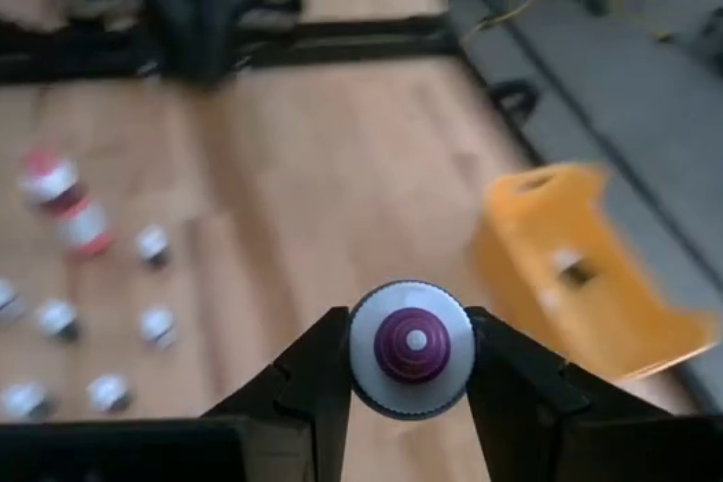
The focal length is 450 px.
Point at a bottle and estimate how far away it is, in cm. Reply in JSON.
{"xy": [55, 191], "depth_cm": 32.4}
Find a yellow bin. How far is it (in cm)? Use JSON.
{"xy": [572, 290], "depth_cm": 45.8}
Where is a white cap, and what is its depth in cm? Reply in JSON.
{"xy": [157, 317], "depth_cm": 33.2}
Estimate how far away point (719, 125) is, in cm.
226.7
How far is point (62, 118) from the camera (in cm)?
47.3
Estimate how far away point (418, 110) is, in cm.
58.1
